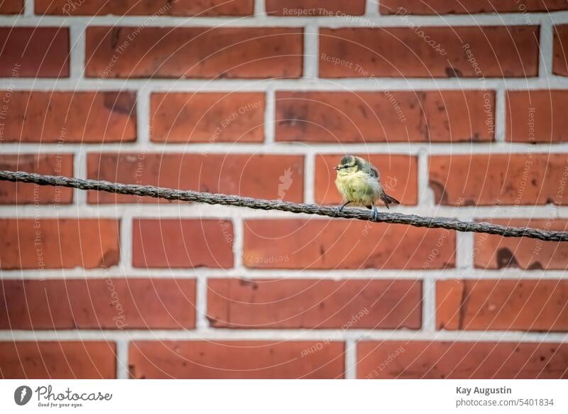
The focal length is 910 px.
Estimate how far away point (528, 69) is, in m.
0.988
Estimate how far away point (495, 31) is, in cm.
99.1
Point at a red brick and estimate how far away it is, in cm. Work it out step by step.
Position in the image: (428, 57)
Edges: (319, 53), (537, 51)
Size in the image = sqrt((537 - 319)**2 + (53 - 51)**2) = 218 px
True size ~ 23.6 cm
Distance from the camera = focal length * true size / size in the image = 910 * 23.6 / 218 = 98.5 cm
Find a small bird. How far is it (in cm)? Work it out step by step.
Position in the image: (361, 184)
Edges: (339, 161), (386, 207)
Size in the image = sqrt((386 - 339)**2 + (207 - 161)**2) = 66 px
True size ~ 7.3 cm
Distance from the camera = focal length * true size / size in the image = 910 * 7.3 / 66 = 100.7 cm
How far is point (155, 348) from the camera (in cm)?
102.6
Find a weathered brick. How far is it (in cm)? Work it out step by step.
Position in the image: (194, 52)
Edges: (87, 52), (300, 52)
Size in the image = 300 - 87 = 213 px
True size ~ 23.3 cm
Distance from the camera = focal length * true size / size in the image = 910 * 23.3 / 213 = 99.5 cm
